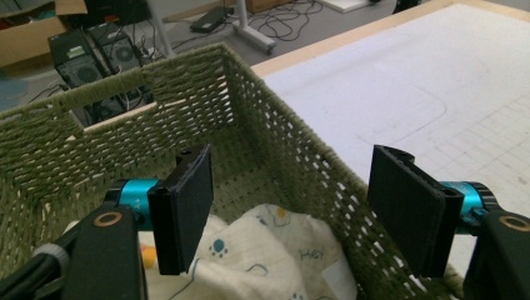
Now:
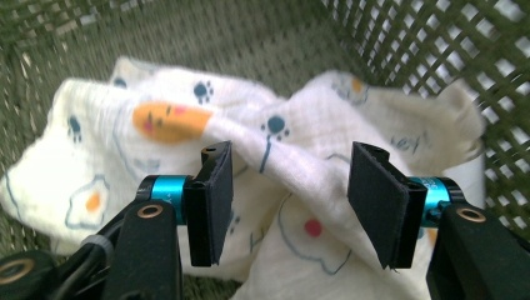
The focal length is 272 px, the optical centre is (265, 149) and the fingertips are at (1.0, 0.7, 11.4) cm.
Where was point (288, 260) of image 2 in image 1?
out of view
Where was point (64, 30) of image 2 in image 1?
[79, 184]
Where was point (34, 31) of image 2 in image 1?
[58, 188]
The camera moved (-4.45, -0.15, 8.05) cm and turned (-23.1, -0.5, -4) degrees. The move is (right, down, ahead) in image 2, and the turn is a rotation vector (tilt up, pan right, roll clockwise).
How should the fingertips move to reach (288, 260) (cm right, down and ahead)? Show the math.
In image 1: out of view, so can't triangulate
Depth by eye ≈ 12.4 cm
Right of the camera = (x - centre x) · depth / focal length = (288 - 265) · 12.4 / 272 = 1.0 cm
Down from the camera = (y - centre y) · depth / focal length = (260 - 149) · 12.4 / 272 = 5.1 cm
From the fingertips = (right, down, depth) - fingertips = (1.0, 5.1, 12.4) - (1.0, 0.7, 11.4) = (0.0, 4.4, 1.0) cm
If I closed now, would that point be between the fingertips? no
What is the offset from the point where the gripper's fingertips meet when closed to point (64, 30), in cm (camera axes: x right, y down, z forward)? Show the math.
In image 1: (79, 184)
Lens distortion: small
Corrected for the turn = (79, 184) rotated by (23.1, 0.5, 4) degrees = (77, 59)
Disparity in y = 59 - 30 = 29 px
Pixels from centre = 59 - 149 = -90 px
Depth = (focal length · move down - pixels from centre · move ahead) / disparity = (272 · (-0.15) - (-90) · 8.05) / 29 = (-40.8 - (-724.5)) / 29 = 683.7 / 29 = 23.6 cm
Right of the camera ≈ -17.6 cm
Down from the camera ≈ -10.5 cm
From the fingertips = (right, down, depth) - fingertips = (-17.6, -10.5, 23.6) - (1.0, 0.7, 11.4) = (-18.6, -11.2, 12.2) cm
If I closed now, would that point be between the fingertips? no
